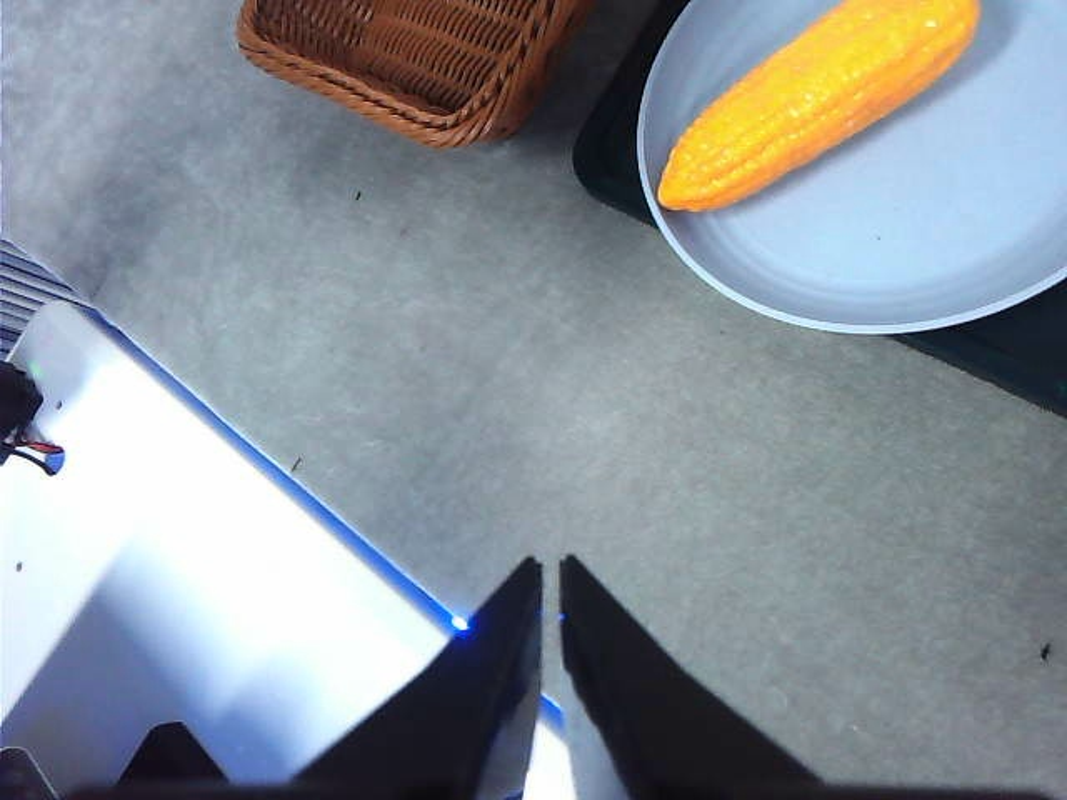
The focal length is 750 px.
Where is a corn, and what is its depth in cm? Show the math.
Position in the image: (872, 54)
Edges: (784, 49), (844, 139)
Size in pixels = √((844 - 784)² + (139 - 49)²) = 108 px
True size ≈ 4.3 cm
Depth = focal length × true size / size in pixels = 750 × 4.3 / 108 = 29.9 cm
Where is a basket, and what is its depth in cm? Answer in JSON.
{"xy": [450, 74], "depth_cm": 42.1}
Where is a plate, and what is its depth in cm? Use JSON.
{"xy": [924, 225], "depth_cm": 30.5}
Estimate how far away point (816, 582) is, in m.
0.297
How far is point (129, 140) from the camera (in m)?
0.543
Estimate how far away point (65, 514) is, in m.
0.476
